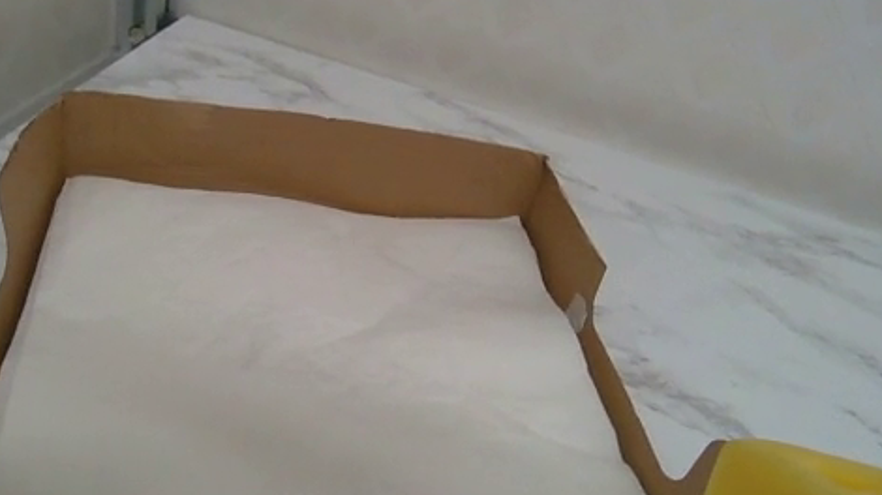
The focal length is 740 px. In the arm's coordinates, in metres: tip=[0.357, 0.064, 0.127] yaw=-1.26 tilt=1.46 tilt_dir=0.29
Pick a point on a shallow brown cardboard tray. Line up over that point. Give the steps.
Shallow brown cardboard tray: at (299, 152)
Spot straight below the gripper: below the image
Gap right in the image ≈ -0.006 m
Gap up in the image ≈ 0.204 m
Image right, in the arm's axes = (cos(yaw), sin(yaw)) = (cos(-1.26), sin(-1.26)) = (0.306, -0.952)
Image up, in the arm's axes = (-sin(yaw), cos(yaw)) = (0.952, 0.306)
Move = gap right * image right + gap up * image up = -0.006 * (0.306, -0.952) + 0.204 * (0.952, 0.306) = (0.192, 0.068) m
Target = tip + move = (0.357, 0.064) + (0.192, 0.068) = (0.549, 0.132) m
Distance to move = sqrt(0.192^2 + 0.068^2) = 0.204 m
Already lined up (within 0.02 m)? 0.204 >= 0.02, so no
